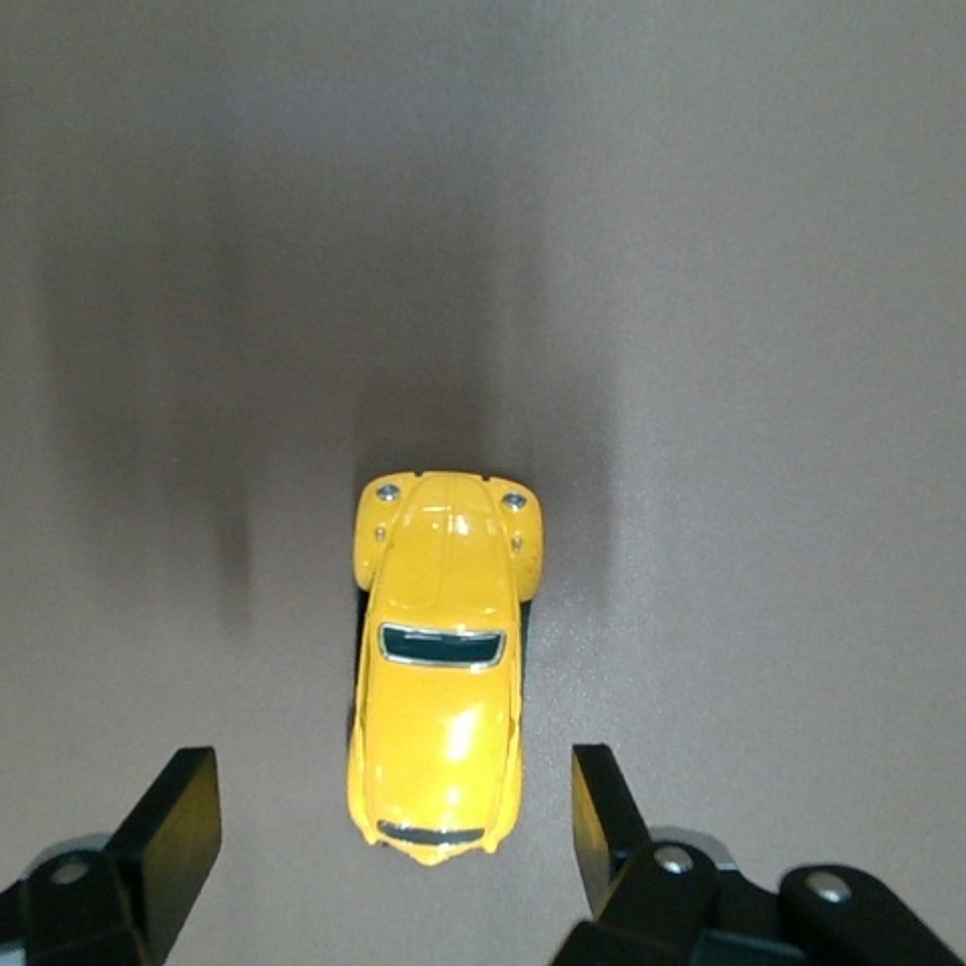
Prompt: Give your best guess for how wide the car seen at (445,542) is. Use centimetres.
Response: Roughly 3.7 centimetres.

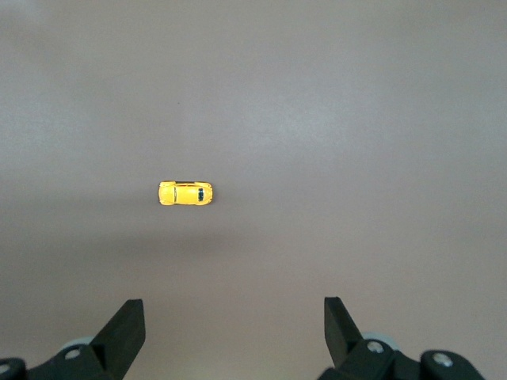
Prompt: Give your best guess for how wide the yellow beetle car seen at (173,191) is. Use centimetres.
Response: Roughly 4.3 centimetres.

